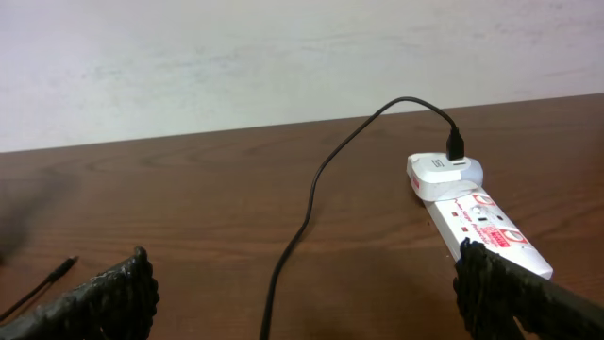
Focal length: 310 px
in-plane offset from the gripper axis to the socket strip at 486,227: 17 centimetres to the right / 10 centimetres down
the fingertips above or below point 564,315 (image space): above
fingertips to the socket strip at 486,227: 26 centimetres
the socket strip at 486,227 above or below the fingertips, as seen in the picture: above
